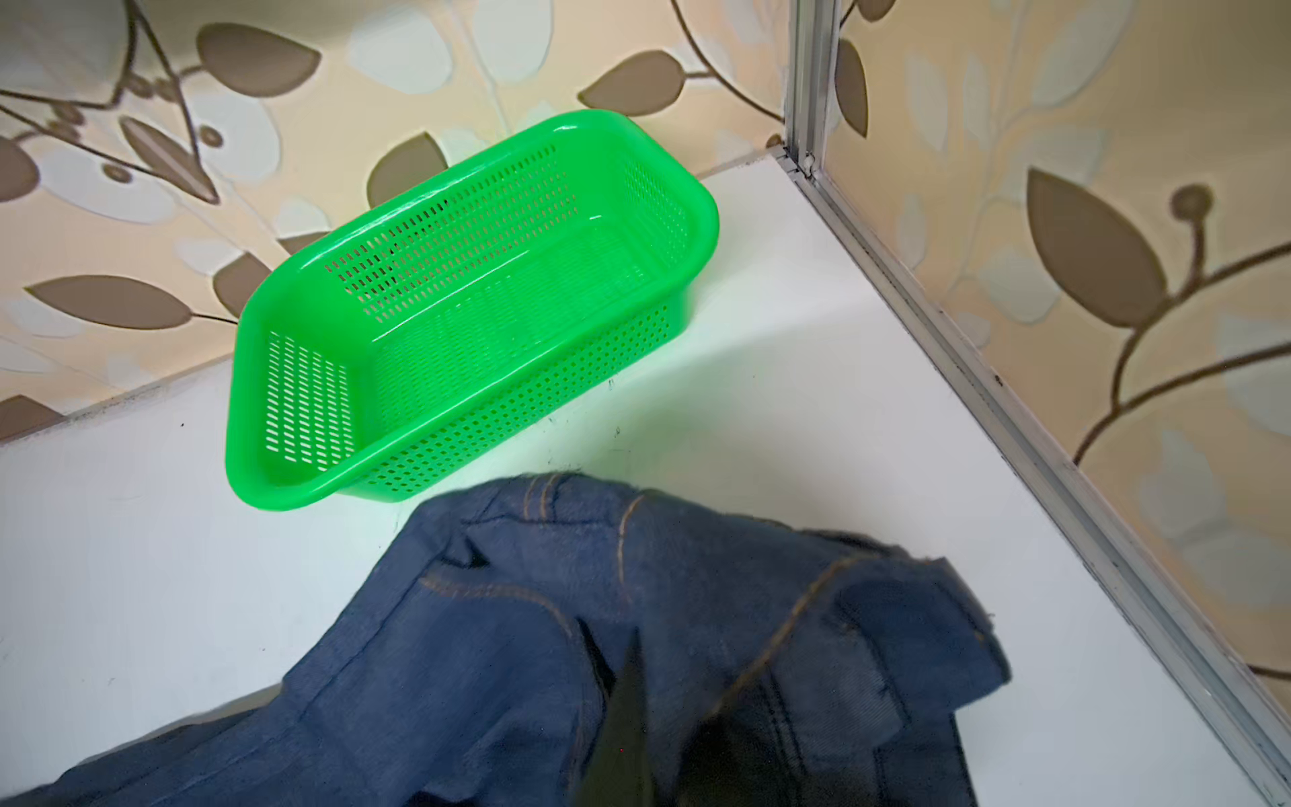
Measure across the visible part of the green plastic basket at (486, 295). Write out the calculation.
True size ≈ 37.1 cm
Edge pixels: (227, 451), (688, 173)
Size in pixels = sqrt((688 - 227)^2 + (451 - 173)^2) = 538 px
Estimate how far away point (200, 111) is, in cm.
38.0
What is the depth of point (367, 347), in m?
0.46
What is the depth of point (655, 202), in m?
0.39
